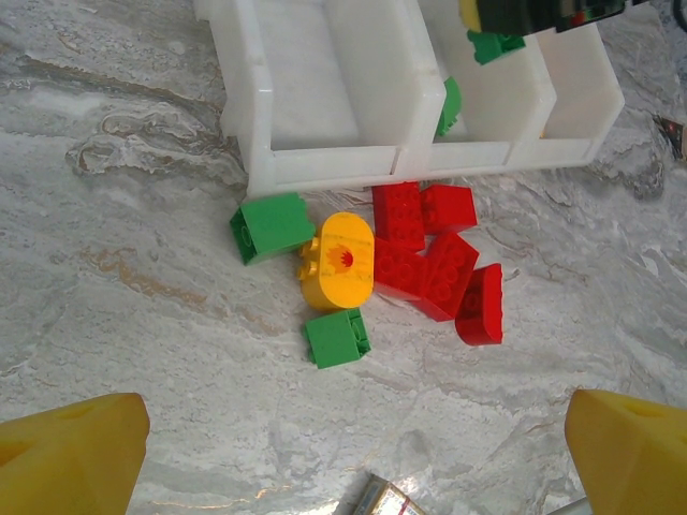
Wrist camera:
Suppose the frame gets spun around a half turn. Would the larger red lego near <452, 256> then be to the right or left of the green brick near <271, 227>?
left
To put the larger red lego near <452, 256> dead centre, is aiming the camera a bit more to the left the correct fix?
no
